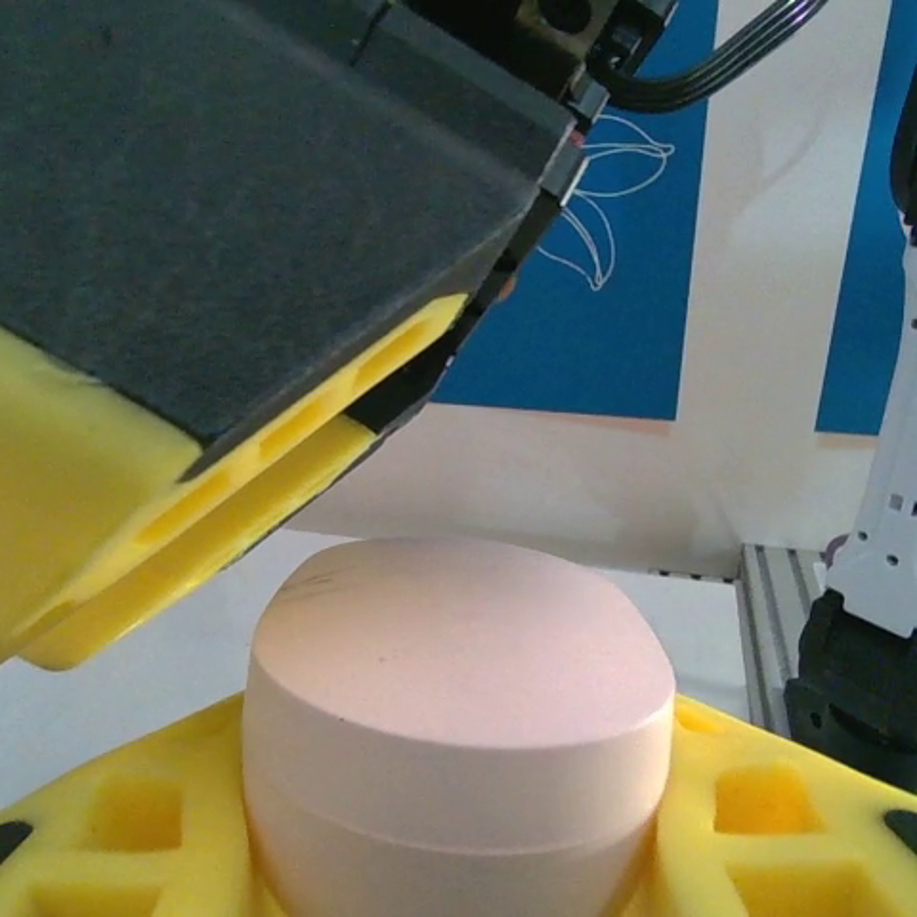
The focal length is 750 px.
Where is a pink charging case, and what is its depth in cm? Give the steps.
Position in the image: (463, 707)
Endpoints: (243, 727), (671, 727)
Apparent size = 671 - 243 = 428 px
Actual size: about 3.9 cm
Distance from the camera = focal length * actual size / apparent size = 750 * 3.9 / 428 = 6.8 cm
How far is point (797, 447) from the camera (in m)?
0.70
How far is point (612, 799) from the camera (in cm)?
6.2
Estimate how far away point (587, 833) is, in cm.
6.1
